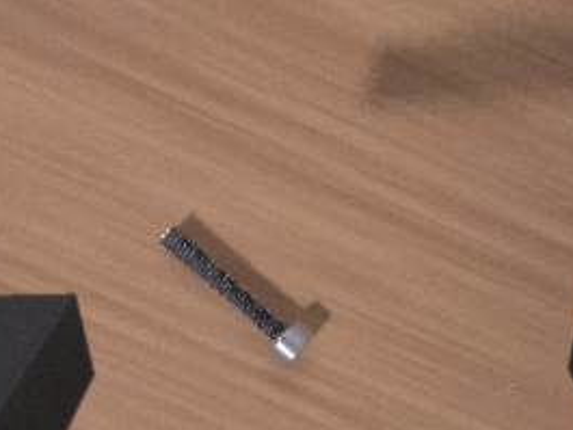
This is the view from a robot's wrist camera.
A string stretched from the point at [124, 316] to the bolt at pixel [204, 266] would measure 33 mm.
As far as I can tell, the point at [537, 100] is 204 mm from the camera.
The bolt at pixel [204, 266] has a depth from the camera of 192 mm.
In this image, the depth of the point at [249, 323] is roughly 201 mm.
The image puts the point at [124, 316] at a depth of 201 mm.
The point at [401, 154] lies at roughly 204 mm from the camera.
